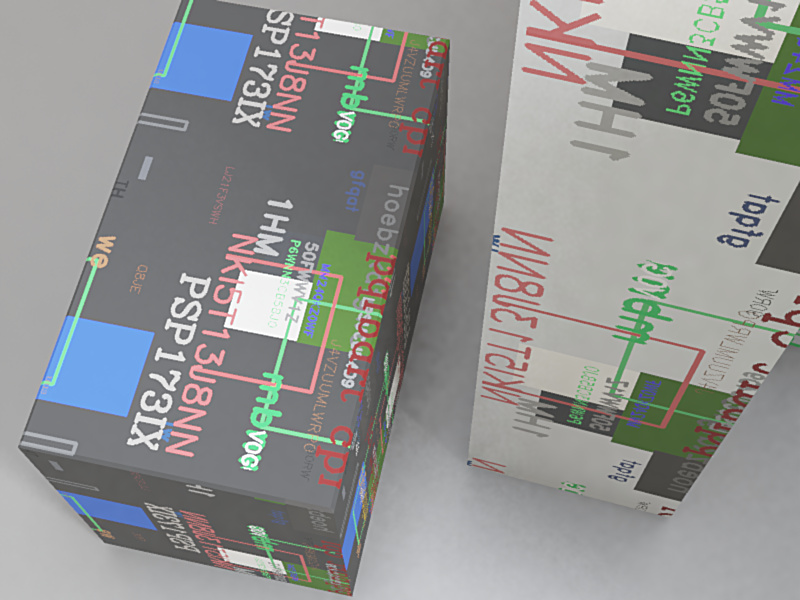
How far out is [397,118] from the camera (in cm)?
27.8

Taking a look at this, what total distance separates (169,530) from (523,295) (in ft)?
0.361

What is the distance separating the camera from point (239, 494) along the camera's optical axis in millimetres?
242

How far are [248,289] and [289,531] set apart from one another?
2.04 inches

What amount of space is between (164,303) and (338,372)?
0.131 ft

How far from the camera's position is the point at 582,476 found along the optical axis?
30.6cm

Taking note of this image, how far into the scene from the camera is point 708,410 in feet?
0.818

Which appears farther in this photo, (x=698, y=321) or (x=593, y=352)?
(x=593, y=352)

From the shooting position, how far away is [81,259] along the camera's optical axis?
0.351m

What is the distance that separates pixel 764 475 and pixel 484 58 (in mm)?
150

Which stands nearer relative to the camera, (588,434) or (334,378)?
(334,378)

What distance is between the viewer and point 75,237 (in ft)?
1.162

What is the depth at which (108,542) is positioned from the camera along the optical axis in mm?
313

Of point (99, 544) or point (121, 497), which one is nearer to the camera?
point (121, 497)

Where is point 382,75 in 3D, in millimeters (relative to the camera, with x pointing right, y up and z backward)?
(-4, 51, -283)

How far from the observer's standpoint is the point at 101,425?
24.8cm

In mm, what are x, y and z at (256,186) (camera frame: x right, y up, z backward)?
(-31, 25, -271)
